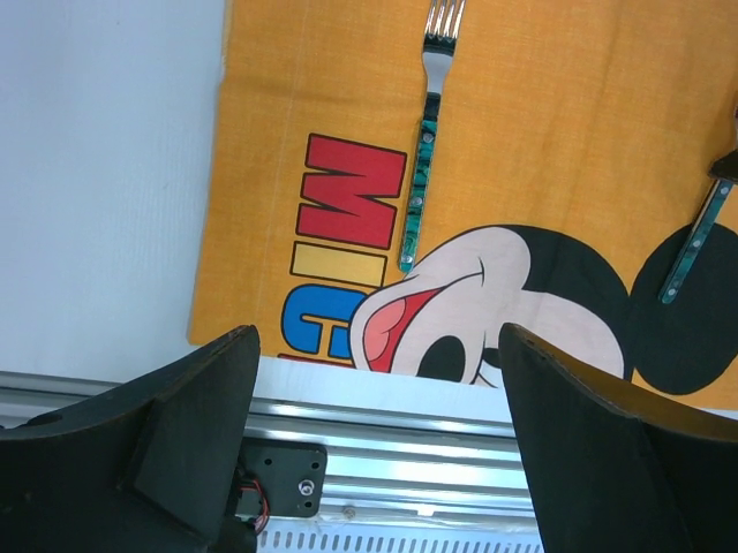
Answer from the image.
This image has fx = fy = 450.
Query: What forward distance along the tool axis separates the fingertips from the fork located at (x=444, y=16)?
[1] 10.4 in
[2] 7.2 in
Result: 1
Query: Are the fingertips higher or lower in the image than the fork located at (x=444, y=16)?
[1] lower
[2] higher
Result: 1
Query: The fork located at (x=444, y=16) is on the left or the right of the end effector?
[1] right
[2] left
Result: 1
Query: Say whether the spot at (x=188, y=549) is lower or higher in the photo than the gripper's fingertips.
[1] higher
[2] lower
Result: 2
